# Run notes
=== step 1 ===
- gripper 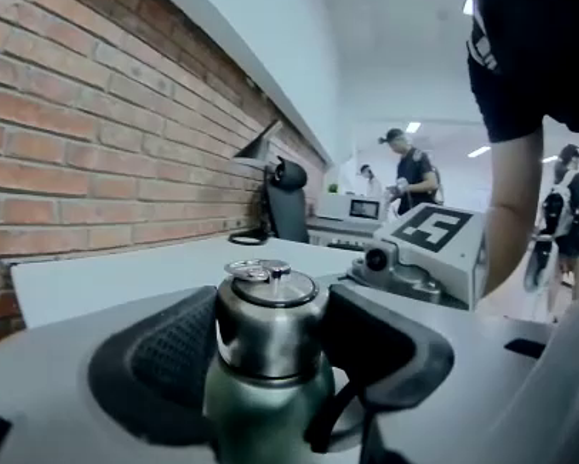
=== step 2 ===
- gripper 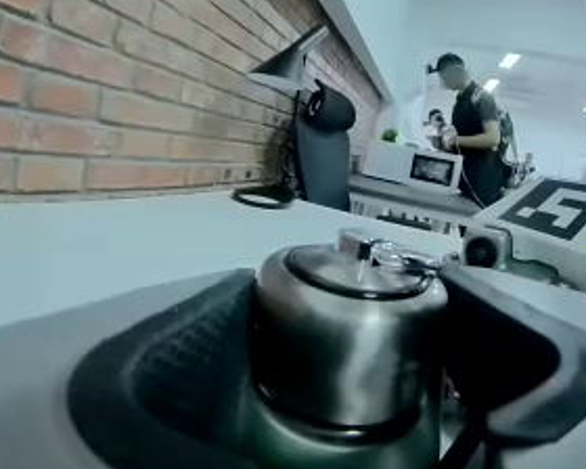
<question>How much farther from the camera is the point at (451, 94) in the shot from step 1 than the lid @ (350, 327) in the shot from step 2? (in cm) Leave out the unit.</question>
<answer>196.0</answer>
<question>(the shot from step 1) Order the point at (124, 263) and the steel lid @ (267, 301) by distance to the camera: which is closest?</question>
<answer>steel lid @ (267, 301)</answer>
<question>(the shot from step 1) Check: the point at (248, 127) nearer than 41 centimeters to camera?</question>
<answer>no</answer>
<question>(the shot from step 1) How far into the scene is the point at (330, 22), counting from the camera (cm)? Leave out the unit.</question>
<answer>164.0</answer>
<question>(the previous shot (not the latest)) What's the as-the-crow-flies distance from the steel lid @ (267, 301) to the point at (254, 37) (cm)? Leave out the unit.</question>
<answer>93.4</answer>
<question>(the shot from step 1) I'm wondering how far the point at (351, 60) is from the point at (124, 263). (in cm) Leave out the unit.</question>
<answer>304.9</answer>
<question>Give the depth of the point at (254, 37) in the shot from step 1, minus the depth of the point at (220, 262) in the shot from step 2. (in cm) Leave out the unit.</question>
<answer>15.6</answer>
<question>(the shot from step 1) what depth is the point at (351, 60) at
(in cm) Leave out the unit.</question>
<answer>213.2</answer>
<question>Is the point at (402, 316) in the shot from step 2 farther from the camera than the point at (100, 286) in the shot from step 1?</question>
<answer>no</answer>
